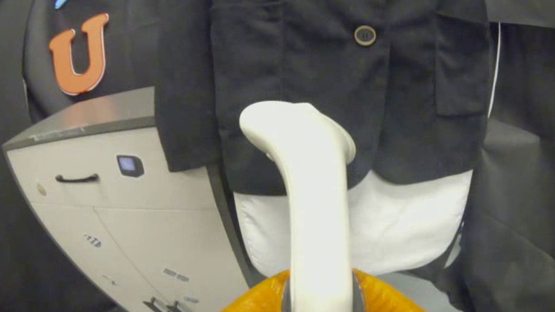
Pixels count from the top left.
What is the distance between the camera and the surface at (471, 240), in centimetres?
83.3 cm
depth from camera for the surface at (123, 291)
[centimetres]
54.8 cm
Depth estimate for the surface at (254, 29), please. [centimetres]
24.1 cm
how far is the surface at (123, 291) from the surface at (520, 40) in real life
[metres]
1.495 m
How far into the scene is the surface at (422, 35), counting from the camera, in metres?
0.235 m
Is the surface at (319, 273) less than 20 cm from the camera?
Yes
